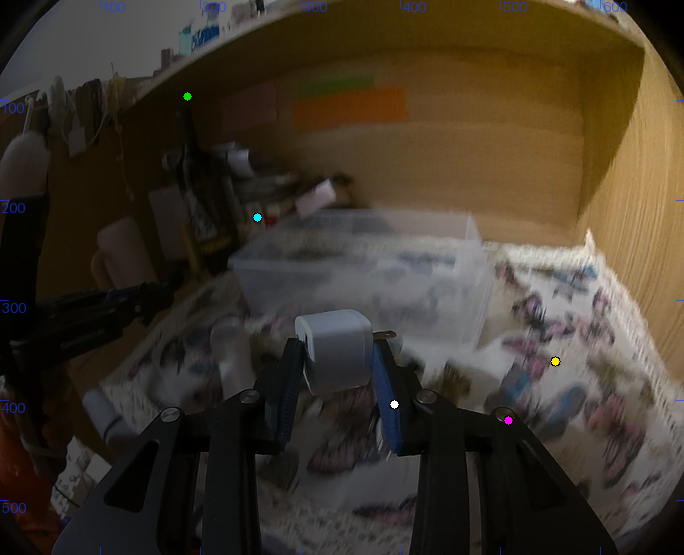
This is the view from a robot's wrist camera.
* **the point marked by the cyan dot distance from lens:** 16 in
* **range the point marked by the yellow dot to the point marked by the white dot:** 8 in
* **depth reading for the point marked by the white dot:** 3 in
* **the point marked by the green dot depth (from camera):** 14 in
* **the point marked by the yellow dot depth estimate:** 7 in
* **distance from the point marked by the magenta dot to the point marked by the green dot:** 25 in
